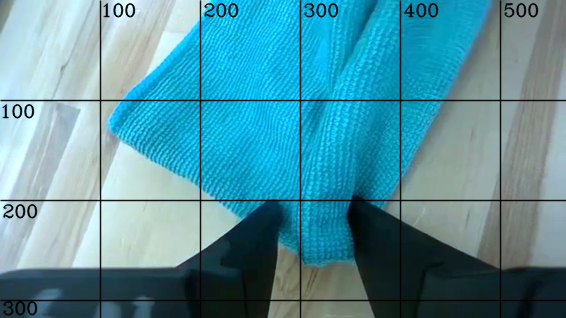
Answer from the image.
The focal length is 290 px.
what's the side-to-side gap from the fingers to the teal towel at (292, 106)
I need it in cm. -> left by 0.7 cm
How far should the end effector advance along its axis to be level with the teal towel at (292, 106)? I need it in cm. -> 1.8 cm
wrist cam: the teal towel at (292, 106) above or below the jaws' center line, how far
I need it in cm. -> up by 3.7 cm
